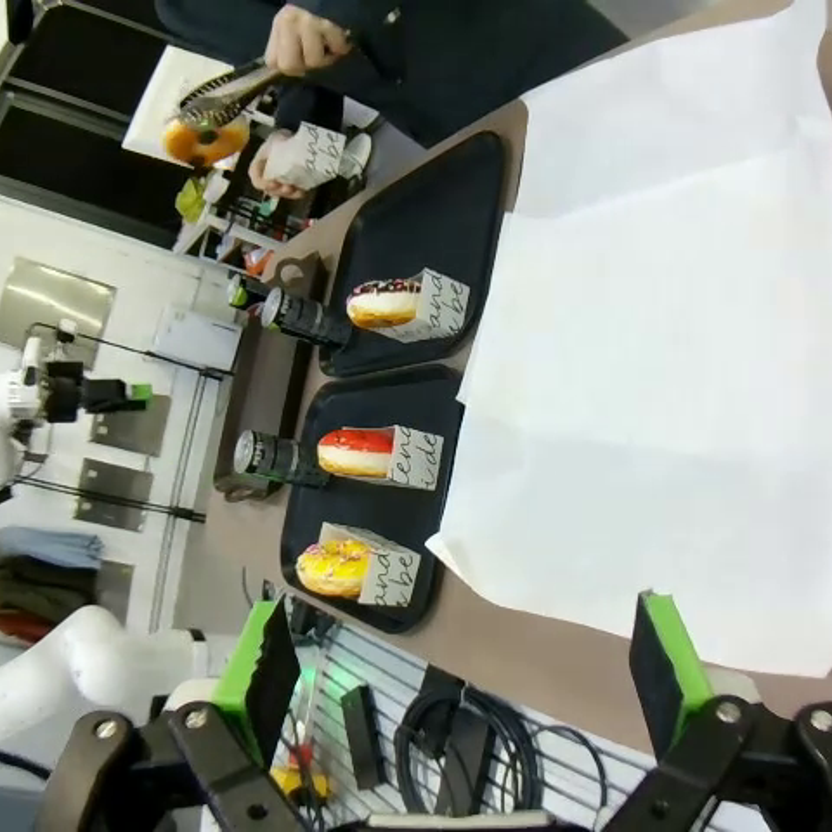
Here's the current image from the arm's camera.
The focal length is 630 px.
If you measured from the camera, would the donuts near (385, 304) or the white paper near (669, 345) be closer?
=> white paper
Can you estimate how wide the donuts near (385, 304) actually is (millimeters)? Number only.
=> 42
